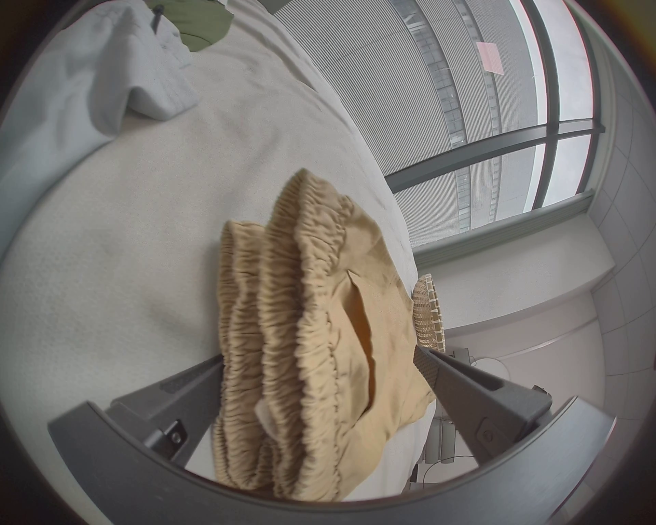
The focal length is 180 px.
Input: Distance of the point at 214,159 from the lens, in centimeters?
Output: 8.7 centimeters
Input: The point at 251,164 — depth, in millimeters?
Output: 113 millimeters
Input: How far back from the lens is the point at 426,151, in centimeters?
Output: 107.7 centimeters
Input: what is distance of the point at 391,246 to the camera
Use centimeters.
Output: 46.4 centimeters
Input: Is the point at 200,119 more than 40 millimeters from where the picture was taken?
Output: Yes
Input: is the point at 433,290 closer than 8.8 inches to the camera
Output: No
